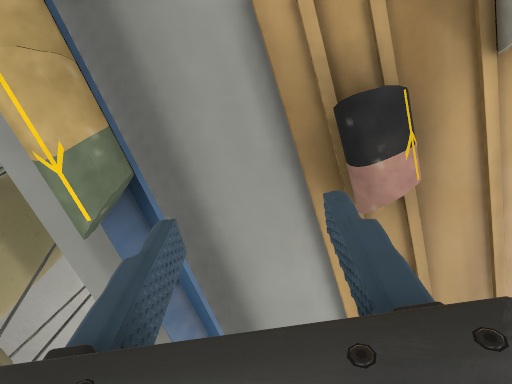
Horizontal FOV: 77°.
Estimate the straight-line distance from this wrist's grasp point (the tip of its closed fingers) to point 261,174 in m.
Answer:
0.124

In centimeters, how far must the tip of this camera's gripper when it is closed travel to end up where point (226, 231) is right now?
14.7

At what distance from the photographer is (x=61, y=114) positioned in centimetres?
17.3

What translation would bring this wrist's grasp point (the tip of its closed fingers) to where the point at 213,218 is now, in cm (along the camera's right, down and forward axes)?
(-3.6, 0.9, 13.8)

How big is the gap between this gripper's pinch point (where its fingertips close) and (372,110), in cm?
10.6

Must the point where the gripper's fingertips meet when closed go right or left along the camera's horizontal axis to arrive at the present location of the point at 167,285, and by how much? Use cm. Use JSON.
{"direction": "left", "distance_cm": 3.3}

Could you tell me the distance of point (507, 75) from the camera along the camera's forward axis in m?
0.229

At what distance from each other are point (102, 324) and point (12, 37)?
0.495ft

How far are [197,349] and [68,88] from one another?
16.9 centimetres

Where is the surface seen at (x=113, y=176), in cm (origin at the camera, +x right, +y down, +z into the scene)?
(-8.6, -0.9, 19.4)

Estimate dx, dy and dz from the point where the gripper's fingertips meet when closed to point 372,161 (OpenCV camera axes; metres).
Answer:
(0.078, -0.035, 0.058)

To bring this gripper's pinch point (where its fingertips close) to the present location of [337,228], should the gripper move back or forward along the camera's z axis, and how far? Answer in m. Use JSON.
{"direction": "back", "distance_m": 0.033}

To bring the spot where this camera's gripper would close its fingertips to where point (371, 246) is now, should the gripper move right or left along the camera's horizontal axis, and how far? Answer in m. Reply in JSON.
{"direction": "right", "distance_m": 0.038}

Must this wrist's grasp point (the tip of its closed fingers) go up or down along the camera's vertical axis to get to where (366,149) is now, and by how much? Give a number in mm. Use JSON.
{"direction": "up", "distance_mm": 43}

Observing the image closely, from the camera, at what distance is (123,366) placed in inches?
2.42

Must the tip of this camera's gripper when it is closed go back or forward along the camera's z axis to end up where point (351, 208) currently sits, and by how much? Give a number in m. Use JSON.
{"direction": "back", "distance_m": 0.025}

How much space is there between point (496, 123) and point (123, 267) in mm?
268

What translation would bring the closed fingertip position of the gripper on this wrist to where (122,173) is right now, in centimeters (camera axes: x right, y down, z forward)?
(-8.1, -2.7, 4.8)

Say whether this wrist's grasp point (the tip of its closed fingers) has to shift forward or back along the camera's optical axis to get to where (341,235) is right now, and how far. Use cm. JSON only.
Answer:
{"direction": "back", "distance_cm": 3.9}

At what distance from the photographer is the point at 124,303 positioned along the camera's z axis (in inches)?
3.94
